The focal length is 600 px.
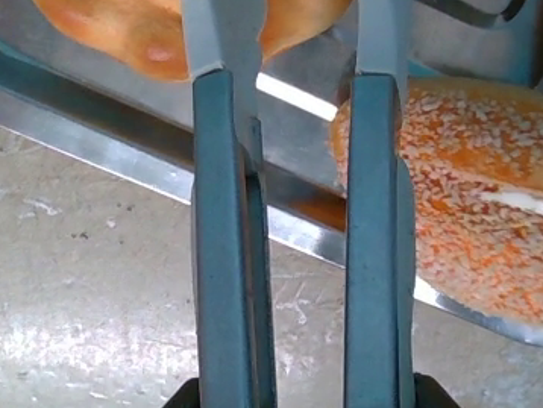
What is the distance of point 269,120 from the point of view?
7.52 inches

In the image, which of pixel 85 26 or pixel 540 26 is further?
pixel 540 26

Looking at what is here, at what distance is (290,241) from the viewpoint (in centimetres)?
19.5

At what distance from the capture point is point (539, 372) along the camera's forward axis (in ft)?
0.702

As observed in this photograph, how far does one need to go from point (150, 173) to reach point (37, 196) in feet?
0.144

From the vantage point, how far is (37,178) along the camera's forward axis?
0.202m

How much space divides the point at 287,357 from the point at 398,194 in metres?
0.144

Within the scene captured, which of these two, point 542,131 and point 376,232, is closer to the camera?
point 376,232

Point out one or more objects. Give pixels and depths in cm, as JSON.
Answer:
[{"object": "seeded orange bun", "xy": [528, 208], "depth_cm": 13.9}]

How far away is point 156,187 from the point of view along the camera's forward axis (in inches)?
7.52

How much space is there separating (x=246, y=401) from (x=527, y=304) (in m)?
0.099

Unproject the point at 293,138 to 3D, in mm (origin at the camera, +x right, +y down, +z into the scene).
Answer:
(7, -21, 192)

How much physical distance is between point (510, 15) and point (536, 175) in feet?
0.218

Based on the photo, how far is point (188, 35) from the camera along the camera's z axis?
0.099 m

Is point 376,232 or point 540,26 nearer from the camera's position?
point 376,232

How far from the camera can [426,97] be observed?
15.0cm

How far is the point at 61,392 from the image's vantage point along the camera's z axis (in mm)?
226

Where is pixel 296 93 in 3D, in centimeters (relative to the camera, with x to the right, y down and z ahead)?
(0.8, -3.5, 18.8)
